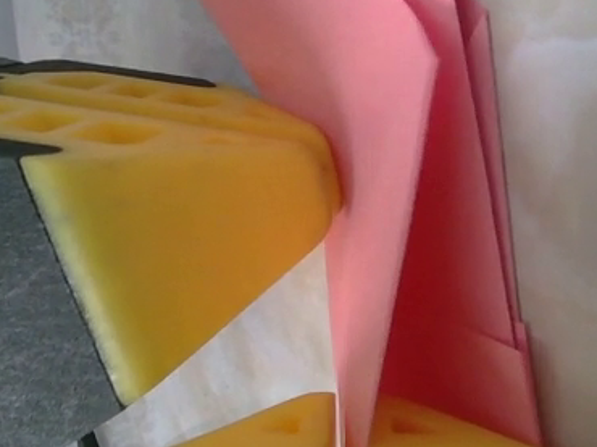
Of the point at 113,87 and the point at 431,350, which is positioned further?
the point at 113,87

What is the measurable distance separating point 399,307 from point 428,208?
16mm

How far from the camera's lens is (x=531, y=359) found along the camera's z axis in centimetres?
7.7

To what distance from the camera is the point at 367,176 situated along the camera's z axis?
91 mm

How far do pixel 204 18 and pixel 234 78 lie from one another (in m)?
0.023

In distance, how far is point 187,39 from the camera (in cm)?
16.7

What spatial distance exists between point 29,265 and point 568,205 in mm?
62

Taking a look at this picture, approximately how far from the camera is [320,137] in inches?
3.96

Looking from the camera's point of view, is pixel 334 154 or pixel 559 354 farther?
pixel 334 154

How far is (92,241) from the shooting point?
76 mm

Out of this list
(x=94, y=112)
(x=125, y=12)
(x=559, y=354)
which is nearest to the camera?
(x=559, y=354)

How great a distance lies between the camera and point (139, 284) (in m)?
0.079

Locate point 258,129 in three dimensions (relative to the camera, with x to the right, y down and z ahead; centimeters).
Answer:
(-0.6, -1.5, 10.1)

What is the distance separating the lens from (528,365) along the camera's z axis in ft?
0.250

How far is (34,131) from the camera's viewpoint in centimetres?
8.9

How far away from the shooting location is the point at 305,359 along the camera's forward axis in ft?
0.439

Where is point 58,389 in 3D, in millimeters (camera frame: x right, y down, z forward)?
(-29, 20, 80)

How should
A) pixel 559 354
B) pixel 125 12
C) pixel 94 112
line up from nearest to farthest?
pixel 559 354 → pixel 94 112 → pixel 125 12

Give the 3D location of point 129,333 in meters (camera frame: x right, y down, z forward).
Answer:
(-0.020, 0.013, 0.078)

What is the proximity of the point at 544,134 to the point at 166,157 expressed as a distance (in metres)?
0.045

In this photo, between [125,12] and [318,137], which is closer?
[318,137]
